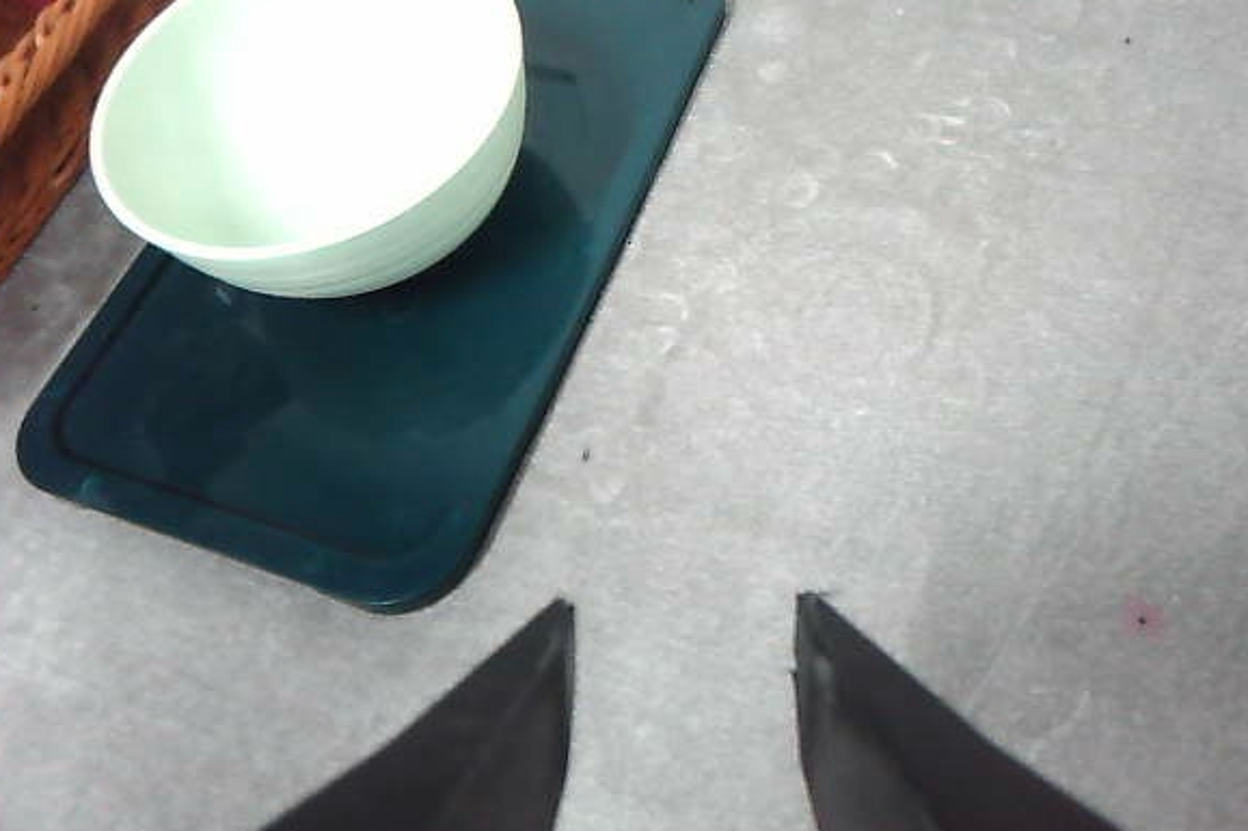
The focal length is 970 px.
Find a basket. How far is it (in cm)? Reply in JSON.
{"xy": [31, 111], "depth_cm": 33.2}
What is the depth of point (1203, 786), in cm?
23.3
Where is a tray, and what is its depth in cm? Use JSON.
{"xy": [324, 441], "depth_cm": 30.2}
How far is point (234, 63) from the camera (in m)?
0.328
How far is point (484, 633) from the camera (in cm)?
27.2
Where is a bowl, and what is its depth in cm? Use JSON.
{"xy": [309, 126], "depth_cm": 34.4}
